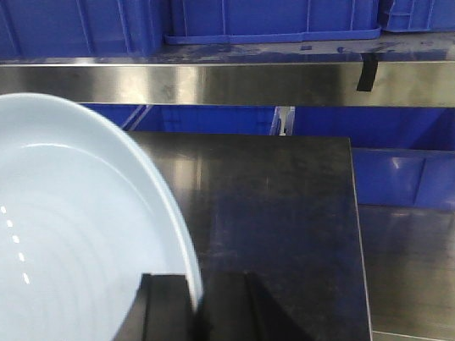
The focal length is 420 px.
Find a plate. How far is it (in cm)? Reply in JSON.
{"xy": [50, 213], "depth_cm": 16.5}
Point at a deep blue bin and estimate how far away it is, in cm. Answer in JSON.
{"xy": [401, 16], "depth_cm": 68.6}
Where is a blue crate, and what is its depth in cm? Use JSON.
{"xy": [201, 21], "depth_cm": 69.2}
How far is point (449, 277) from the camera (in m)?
0.88
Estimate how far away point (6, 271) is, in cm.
16.6
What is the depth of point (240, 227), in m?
0.45
